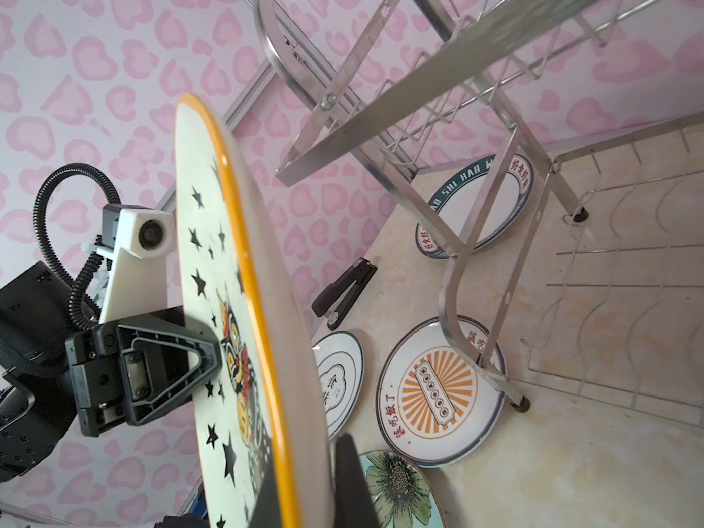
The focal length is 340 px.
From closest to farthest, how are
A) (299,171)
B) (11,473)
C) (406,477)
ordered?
(299,171) < (11,473) < (406,477)

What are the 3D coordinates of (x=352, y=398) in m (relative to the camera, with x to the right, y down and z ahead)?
(-0.003, 0.196, 0.532)

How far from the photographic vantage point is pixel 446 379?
0.441m

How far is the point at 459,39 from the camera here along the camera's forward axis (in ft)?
0.325

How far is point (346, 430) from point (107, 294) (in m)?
0.397

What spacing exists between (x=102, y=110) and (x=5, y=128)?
15.3cm

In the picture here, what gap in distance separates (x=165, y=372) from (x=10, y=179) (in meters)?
0.597

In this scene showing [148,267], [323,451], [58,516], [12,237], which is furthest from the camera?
[58,516]

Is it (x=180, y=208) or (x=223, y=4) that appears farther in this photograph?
(x=223, y=4)

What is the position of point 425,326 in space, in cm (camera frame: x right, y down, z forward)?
(10.1, 8.4, 50.4)

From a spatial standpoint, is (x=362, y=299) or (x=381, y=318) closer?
(x=381, y=318)

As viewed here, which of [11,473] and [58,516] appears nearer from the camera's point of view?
[11,473]

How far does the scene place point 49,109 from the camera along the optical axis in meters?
0.542

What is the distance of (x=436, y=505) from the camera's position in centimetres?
35.6

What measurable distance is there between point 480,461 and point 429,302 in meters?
0.229

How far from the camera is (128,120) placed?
0.600 metres

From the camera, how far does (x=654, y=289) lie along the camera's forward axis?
13.81 inches

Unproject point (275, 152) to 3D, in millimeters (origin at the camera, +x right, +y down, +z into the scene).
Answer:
(-173, -231, 737)

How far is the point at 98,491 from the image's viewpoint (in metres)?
0.639

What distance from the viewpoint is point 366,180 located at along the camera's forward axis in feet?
2.788

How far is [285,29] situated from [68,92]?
42.2cm

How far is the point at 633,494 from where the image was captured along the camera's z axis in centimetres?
28.0

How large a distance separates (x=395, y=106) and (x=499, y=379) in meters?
0.294
